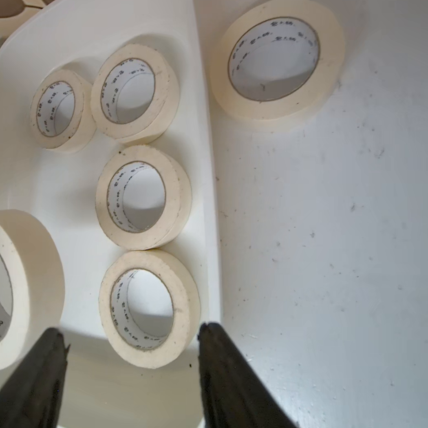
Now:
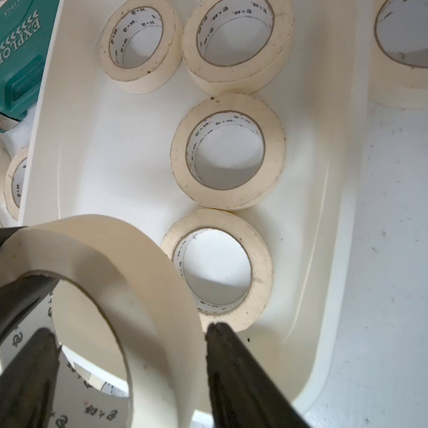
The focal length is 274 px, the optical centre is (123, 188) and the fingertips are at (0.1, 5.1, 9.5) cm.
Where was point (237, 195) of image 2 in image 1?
[151, 235]
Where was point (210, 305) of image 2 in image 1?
[152, 339]
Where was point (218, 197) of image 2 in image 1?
[137, 239]
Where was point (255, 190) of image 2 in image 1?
[164, 228]
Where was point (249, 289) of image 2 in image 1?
[173, 320]
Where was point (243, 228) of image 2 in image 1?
[160, 264]
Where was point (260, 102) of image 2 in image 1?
[155, 150]
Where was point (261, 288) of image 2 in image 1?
[181, 317]
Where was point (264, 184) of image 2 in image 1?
[169, 221]
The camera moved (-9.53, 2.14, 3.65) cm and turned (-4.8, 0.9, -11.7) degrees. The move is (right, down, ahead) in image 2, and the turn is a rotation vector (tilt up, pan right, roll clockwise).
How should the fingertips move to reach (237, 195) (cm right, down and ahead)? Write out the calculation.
In image 1: (151, 235)
Lens distortion: small
Corrected for the turn = (151, 235) rotated by (4.8, -0.9, 11.7) degrees = (139, 216)
Parallax in x = 139 − 237 = -98 px
Pixels from centre = 139 − 123 = 16 px
Depth = (focal length × move right − pixels from centre × move ahead) ÷ parallax = (274 × (-9.53) − 16 × 3.65) ÷ (-98) = (-2611.22 − 58.4) ÷ (-98) = -2669.62 ÷ (-98) = 27.2 cm
Right of the camera = (x − centre x) × depth ÷ focal length = (237 − 123) × 27.2 ÷ 274 = 11.3 cm
Down from the camera = (y − centre y) × depth ÷ focal length = (195 − 188) × 27.2 ÷ 274 = 0.7 cm
Offset = (right, down, depth) − fingertips = (11.3, 0.7, 27.2) − (0.1, 5.1, 9.5) = (11.2, -4.4, 17.7) cm
Would the fingertips close on that exact spot? no
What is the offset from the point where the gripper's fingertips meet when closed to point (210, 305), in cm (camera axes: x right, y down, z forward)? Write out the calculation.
In image 1: (152, 339)
Lens distortion: small
Corrected for the turn = (152, 339) rotated by (4.8, -0.9, 11.7) degrees = (119, 313)
Parallax in x = 119 − 210 = -91 px
Pixels from centre = 119 − 123 = -4 px
Depth = (focal length × move right − pixels from centre × move ahead) ÷ parallax = (274 × (-9.53) − (-4) × 3.65) ÷ (-91) = (-2611.22 − (-14.6)) ÷ (-91) = -2596.62 ÷ (-91) = 28.5 cm
Right of the camera ≈ 9.1 cm
Down from the camera ≈ 11.4 cm
Offset = (right, down, depth) − fingertips = (9.1, 11.4, 28.5) − (0.1, 5.1, 9.5) = (9.0, 6.3, 19.0) cm
Would the fingertips close on that exact spot? no
